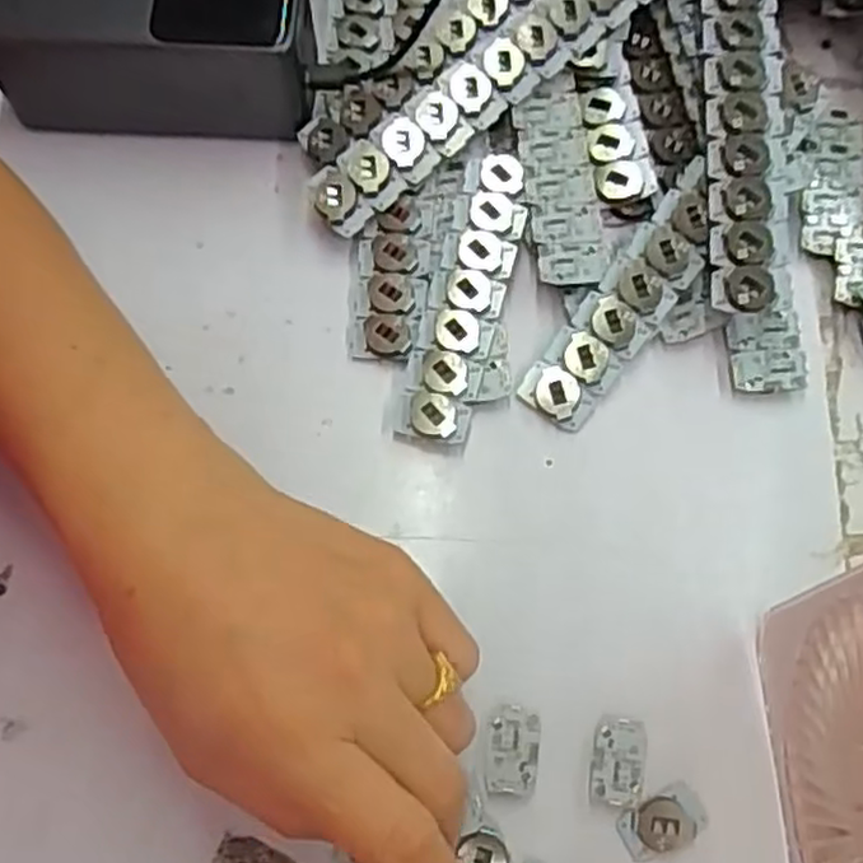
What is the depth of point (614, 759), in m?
0.293
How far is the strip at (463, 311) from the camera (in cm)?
33.5
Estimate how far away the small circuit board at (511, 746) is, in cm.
29.6
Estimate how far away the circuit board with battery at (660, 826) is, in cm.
29.2
